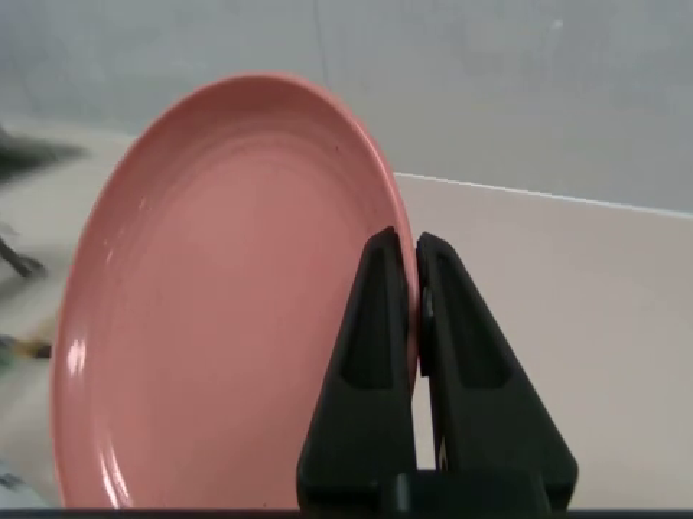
greater camera distance (the spot at (601, 408), the spot at (129, 94)): the spot at (129, 94)
viewer distance to the spot at (583, 156): 56.4 centimetres
camera-to-spot at (666, 296) distance: 40.4 centimetres
viewer distance to the spot at (529, 78): 55.0 centimetres
depth at the spot at (126, 459): 17.6 centimetres
camera range to the spot at (687, 453): 28.8 centimetres
